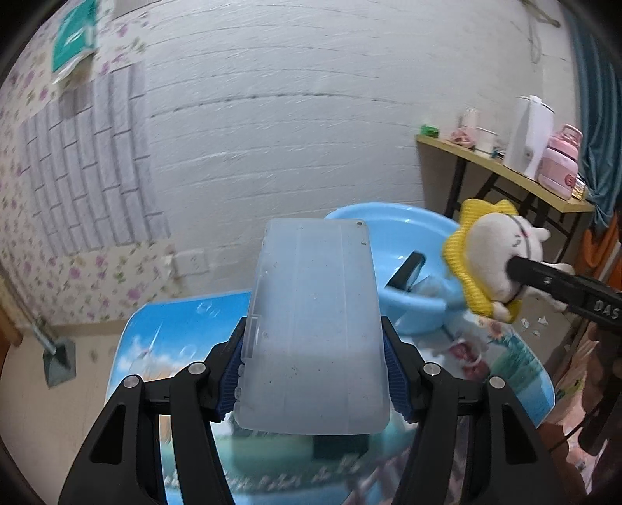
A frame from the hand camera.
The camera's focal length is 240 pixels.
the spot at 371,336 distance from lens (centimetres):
9.4
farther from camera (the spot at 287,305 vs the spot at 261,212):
spot at 261,212
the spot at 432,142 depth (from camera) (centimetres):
65.2
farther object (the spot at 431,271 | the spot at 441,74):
spot at 441,74
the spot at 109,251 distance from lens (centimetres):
62.6
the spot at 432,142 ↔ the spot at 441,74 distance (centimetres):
31.5
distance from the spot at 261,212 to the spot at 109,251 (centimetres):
59.4
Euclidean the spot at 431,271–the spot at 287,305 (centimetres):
35.2
